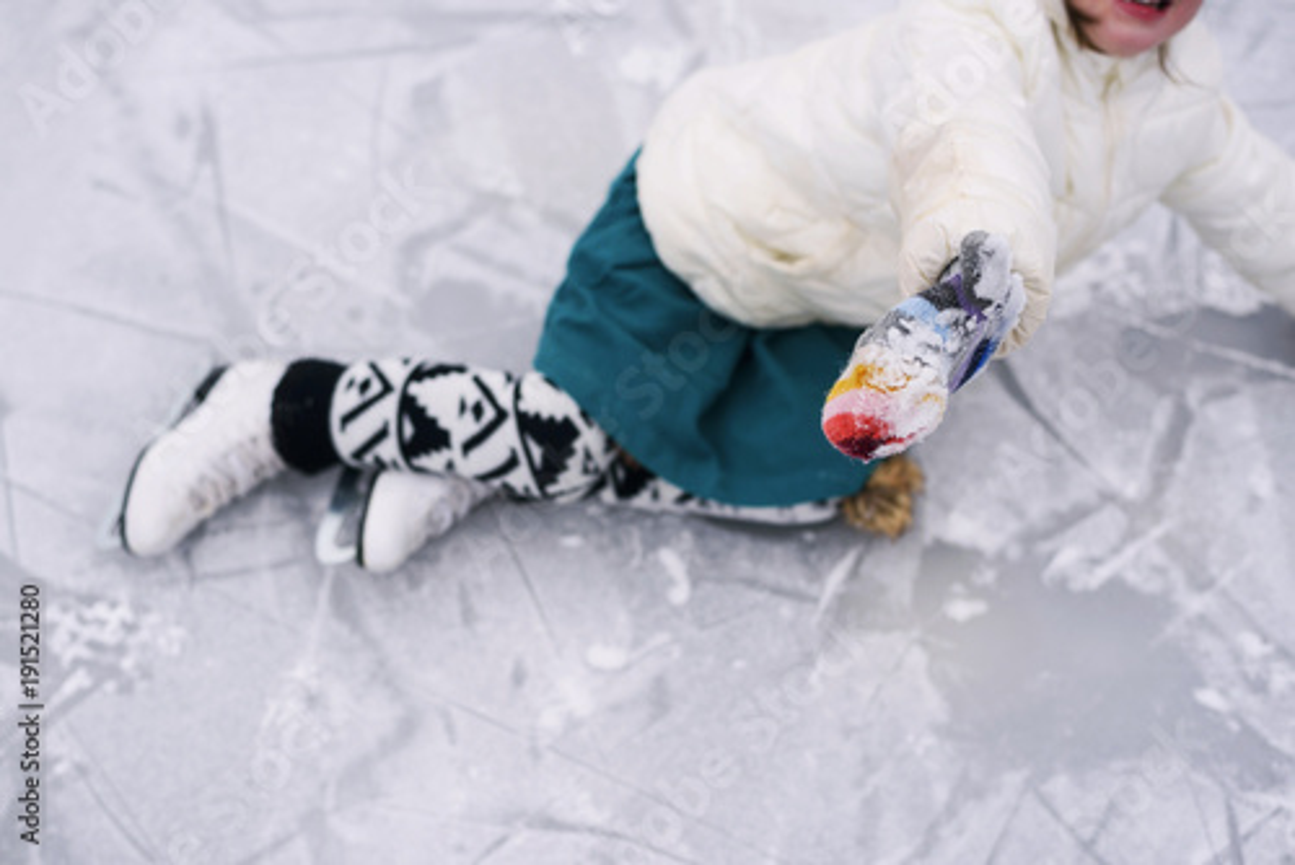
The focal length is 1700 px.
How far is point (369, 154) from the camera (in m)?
1.66
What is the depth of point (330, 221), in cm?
162.4
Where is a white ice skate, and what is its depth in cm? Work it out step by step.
Pixel: (200, 459)
Edge pixels: (128, 550), (281, 363)
Size in the image = sqrt((281 - 128)^2 + (550 - 363)^2) = 242 px
True size: about 20.2 cm
Depth = focal length * true size / size in the image = 1700 * 20.2 / 242 = 141.9 cm
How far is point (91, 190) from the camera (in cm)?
162.4
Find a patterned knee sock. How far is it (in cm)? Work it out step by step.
Pixel: (467, 428)
Edge pixels: (332, 400), (612, 454)
Size in the image = sqrt((612 - 332)^2 + (454 - 400)^2) = 285 px
True size: about 23.3 cm
Depth = focal length * true size / size in the image = 1700 * 23.3 / 285 = 139.0 cm
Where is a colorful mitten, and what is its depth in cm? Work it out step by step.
Pixel: (925, 353)
Edge pixels: (840, 449), (1011, 252)
Size in the image = sqrt((1011 - 840)^2 + (449 - 252)^2) = 261 px
True size: about 16.0 cm
Depth = focal length * true size / size in the image = 1700 * 16.0 / 261 = 104.2 cm
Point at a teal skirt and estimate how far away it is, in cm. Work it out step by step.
Pixel: (692, 374)
Edge pixels: (568, 273), (843, 495)
Size in the image = sqrt((843 - 568)^2 + (495 - 273)^2) = 353 px
True size: about 28.8 cm
Depth = focal length * true size / size in the image = 1700 * 28.8 / 353 = 138.7 cm
